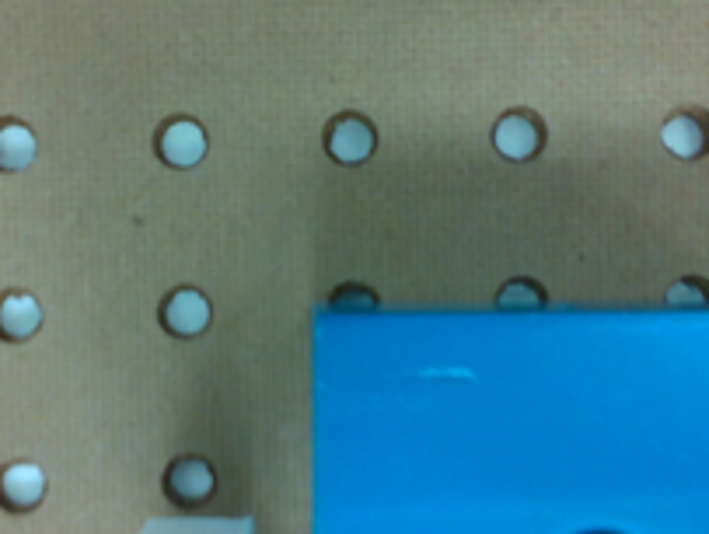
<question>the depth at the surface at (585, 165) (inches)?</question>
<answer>6.4 in</answer>
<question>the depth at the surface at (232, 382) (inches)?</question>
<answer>6.3 in</answer>
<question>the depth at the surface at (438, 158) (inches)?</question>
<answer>6.3 in</answer>
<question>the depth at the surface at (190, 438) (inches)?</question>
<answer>6.3 in</answer>
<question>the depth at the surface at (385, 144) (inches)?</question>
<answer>6.3 in</answer>
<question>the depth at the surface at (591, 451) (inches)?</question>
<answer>5.2 in</answer>
